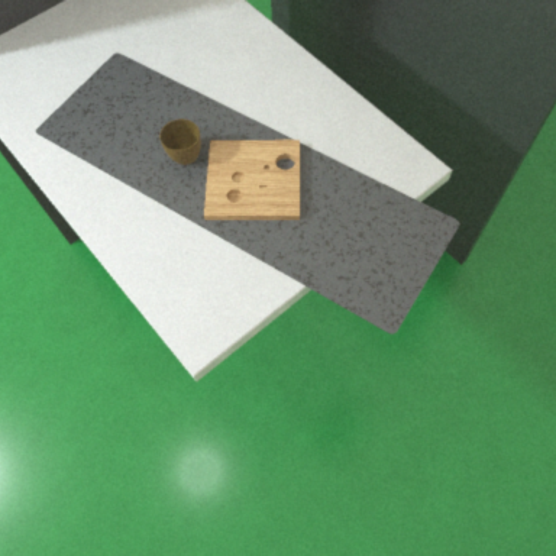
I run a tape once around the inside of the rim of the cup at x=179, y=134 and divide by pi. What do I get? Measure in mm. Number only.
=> 60
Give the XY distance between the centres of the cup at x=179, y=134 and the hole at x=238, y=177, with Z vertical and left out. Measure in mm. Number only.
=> 105
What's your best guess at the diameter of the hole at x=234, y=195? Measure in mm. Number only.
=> 25
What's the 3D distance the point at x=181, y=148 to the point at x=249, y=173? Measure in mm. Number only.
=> 128
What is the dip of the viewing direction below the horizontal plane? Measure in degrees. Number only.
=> 64
